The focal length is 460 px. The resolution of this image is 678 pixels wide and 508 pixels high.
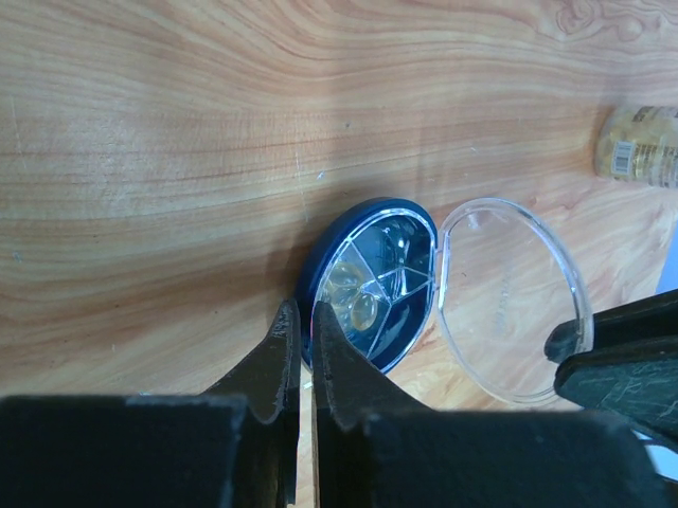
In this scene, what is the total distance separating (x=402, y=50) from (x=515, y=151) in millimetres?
108

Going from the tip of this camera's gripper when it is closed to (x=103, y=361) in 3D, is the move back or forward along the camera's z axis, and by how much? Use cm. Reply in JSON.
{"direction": "back", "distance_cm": 2.9}

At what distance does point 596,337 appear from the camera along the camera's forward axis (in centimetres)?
14.8

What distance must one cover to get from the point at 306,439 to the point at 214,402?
0.06 m

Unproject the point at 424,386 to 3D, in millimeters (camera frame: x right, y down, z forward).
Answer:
(45, 72, 249)

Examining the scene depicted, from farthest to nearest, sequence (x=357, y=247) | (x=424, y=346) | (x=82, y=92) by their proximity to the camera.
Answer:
(x=424, y=346)
(x=357, y=247)
(x=82, y=92)

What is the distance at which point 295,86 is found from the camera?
0.456 ft

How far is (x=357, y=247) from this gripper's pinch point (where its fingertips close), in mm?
31

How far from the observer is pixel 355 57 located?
152mm

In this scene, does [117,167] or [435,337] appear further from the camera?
[435,337]

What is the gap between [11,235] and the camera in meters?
0.10

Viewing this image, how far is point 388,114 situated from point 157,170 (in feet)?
0.29

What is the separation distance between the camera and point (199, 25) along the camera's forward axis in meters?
0.11

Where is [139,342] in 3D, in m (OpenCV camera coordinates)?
(-0.057, 0.025, 0.126)

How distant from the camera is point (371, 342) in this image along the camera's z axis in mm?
179

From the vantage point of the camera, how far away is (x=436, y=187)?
20.6 cm

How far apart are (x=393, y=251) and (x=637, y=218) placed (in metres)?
0.38

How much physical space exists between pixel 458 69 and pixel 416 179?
1.89 inches

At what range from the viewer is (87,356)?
117 millimetres

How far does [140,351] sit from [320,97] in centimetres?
9.5

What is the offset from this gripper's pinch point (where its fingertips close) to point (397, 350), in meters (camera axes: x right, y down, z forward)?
(0.034, 0.020, 0.037)

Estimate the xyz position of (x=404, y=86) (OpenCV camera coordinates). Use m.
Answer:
(0.024, -0.062, 0.172)

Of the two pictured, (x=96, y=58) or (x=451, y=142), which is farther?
(x=451, y=142)

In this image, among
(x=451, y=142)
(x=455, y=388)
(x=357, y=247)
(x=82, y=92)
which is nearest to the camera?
(x=82, y=92)

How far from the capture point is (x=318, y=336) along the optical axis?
0.11 meters

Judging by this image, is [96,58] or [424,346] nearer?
[96,58]

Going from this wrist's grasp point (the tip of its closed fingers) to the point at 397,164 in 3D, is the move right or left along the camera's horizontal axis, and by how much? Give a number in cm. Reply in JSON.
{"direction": "right", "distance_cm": 3.3}
